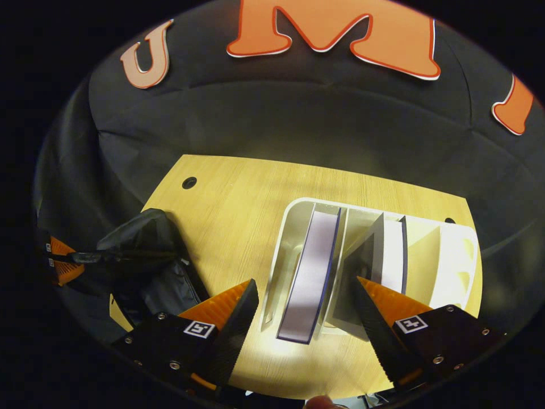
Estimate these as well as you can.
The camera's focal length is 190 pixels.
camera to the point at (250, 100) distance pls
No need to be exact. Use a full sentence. The point at (250, 100) appears at a camera distance of 36 cm.
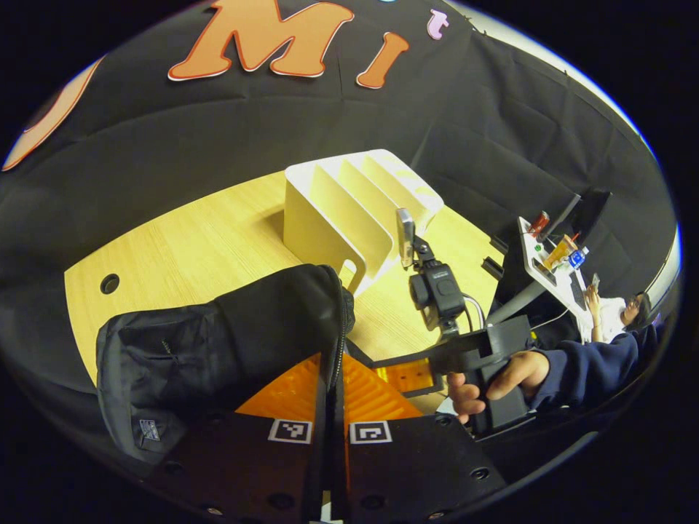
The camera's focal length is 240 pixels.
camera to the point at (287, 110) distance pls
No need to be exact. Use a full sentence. The point at (287, 110) appears at a camera distance of 48 cm.
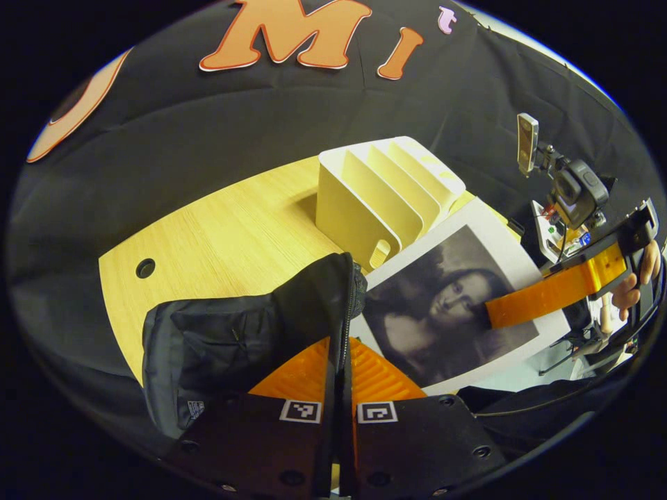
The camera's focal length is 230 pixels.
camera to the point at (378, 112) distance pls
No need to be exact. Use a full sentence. The point at (378, 112) appears at a camera distance of 68 cm.
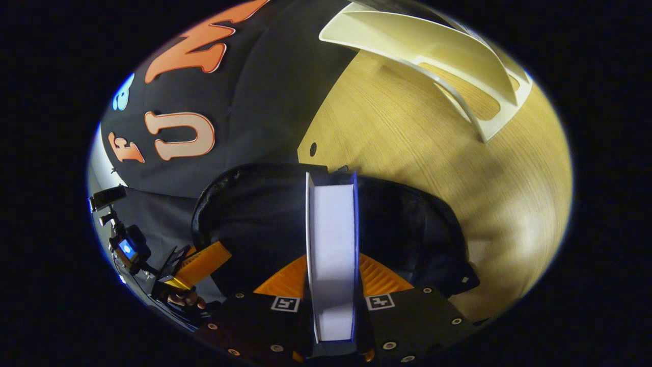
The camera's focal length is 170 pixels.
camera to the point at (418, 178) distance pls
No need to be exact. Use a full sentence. The point at (418, 178) appears at a camera distance of 22 cm.
